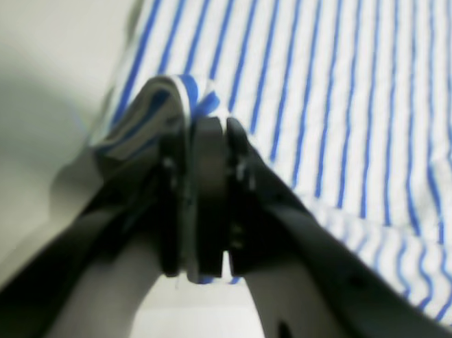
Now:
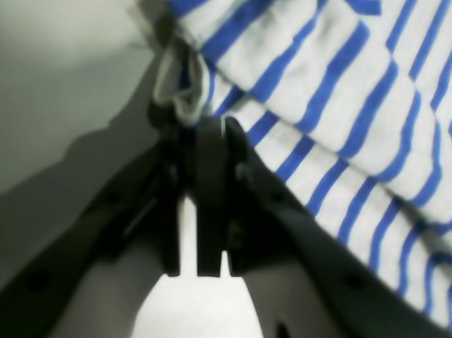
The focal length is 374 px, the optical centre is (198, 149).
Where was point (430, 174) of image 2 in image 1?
[299, 123]
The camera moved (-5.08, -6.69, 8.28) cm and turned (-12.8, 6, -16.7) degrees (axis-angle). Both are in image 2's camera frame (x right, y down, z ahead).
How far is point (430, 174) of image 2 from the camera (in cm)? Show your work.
Match in image 1: (299, 123)
Lens distortion: small
With the camera's turn undone = (299, 123) rotated by (12.8, -6, 16.7) degrees = (276, 64)
Shift in x = 276 - 430 = -154 px
Pixels from centre = 276 - 198 = 78 px
Depth = (focal length * move right - pixels from centre * move ahead) / shift = (374 * (-5.08) - 78 * 8.28) / (-154) = (-1899.92 - 645.84) / (-154) = -2545.76 / (-154) = 16.5 cm
